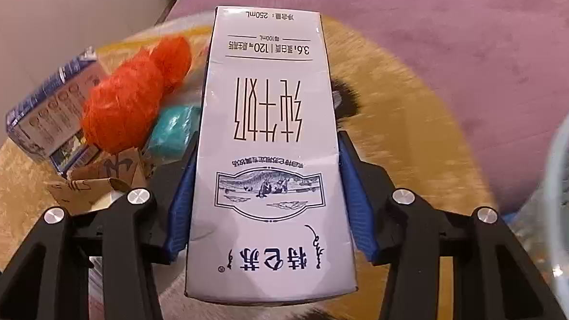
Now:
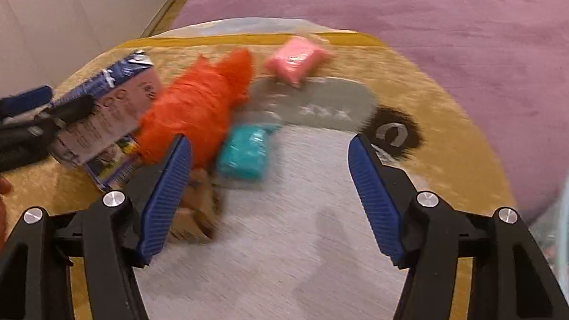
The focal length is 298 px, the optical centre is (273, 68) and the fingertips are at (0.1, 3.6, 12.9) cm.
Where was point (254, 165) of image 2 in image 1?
[178, 140]
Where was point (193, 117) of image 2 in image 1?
[122, 99]
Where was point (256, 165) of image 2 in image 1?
[179, 140]
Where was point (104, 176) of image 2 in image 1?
[64, 165]
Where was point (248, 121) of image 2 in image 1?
[179, 102]
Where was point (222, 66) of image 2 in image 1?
[155, 53]
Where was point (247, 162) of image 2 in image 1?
[172, 138]
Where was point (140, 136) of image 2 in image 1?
[84, 122]
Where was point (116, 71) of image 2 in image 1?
[68, 68]
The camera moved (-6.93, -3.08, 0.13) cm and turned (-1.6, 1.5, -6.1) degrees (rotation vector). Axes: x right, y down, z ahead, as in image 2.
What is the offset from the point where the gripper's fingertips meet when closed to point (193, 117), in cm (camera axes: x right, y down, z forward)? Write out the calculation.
In image 1: (122, 99)
Lens distortion: too large to triangulate
Estimated depth ≈ 21.3 cm
Right of the camera ≈ -5.9 cm
Down from the camera ≈ 3.7 cm
From the fingertips = (right, down, depth) - fingertips = (-5.9, 3.7, 21.3) - (0.1, 3.6, 12.9) = (-6.0, 0.1, 8.4) cm
If I closed now, would that point be between the fingertips? no
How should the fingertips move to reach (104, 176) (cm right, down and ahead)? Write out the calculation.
In image 1: (64, 165)
Lens distortion: too large to triangulate
Estimated depth ≈ 22.4 cm
Right of the camera ≈ -15.1 cm
Down from the camera ≈ 9.8 cm
From the fingertips = (right, down, depth) - fingertips = (-15.1, 9.8, 22.4) - (0.1, 3.6, 12.9) = (-15.2, 6.2, 9.5) cm
If I closed now, would that point be between the fingertips? no
